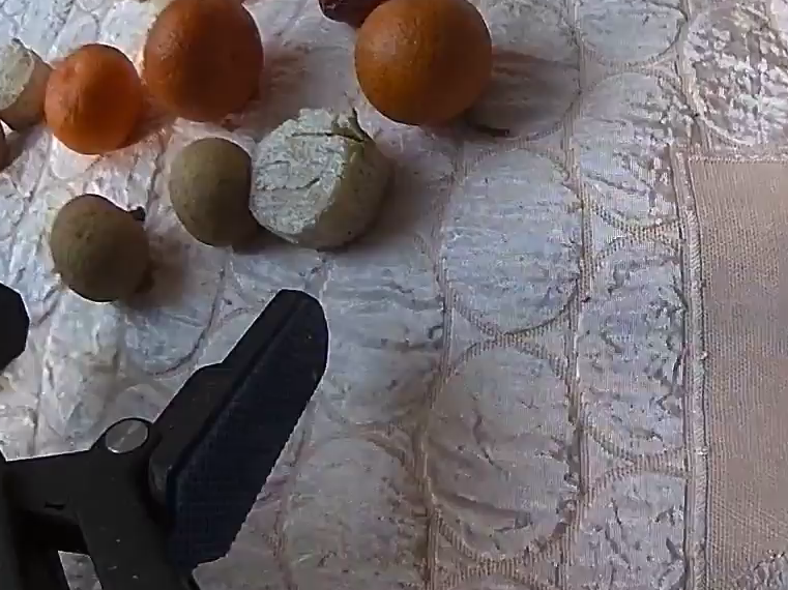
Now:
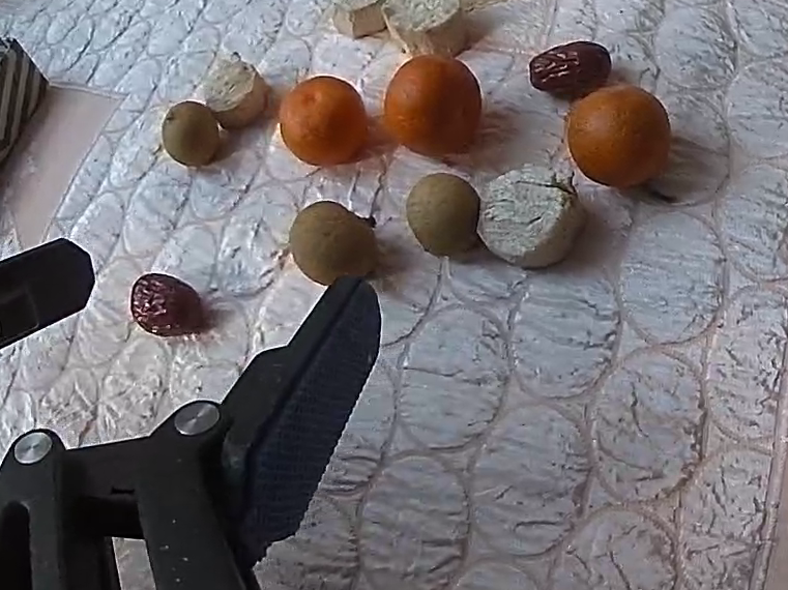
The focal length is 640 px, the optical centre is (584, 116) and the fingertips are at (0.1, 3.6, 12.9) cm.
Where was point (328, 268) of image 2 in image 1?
[86, 278]
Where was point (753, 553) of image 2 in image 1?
out of view
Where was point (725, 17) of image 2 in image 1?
out of view
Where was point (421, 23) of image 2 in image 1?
out of view
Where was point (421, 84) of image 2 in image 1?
[176, 29]
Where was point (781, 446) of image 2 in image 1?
[697, 461]
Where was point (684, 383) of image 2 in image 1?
[545, 387]
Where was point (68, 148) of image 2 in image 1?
out of view
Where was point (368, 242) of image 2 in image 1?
[133, 240]
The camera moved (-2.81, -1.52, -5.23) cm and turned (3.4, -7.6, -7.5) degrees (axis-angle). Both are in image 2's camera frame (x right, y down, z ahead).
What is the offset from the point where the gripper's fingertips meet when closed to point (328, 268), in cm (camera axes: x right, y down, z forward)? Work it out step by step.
Match in image 1: (86, 278)
Lens distortion: too large to triangulate
Depth ≈ 17.9 cm
Right of the camera ≈ -7.8 cm
Down from the camera ≈ 4.6 cm
From the fingertips = (right, down, depth) - fingertips = (-7.8, 4.6, 17.9) - (0.1, 3.6, 12.9) = (-7.9, 1.0, 5.0) cm
Between the fingers? no
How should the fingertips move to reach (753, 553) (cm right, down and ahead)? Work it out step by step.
Match in image 1: out of view, so can't triangulate
Depth ≈ 13.5 cm
Right of the camera ≈ 4.4 cm
Down from the camera ≈ 11.5 cm
From the fingertips = (right, down, depth) - fingertips = (4.4, 11.5, 13.5) - (0.1, 3.6, 12.9) = (4.3, 7.9, 0.6) cm
Between the fingers? no
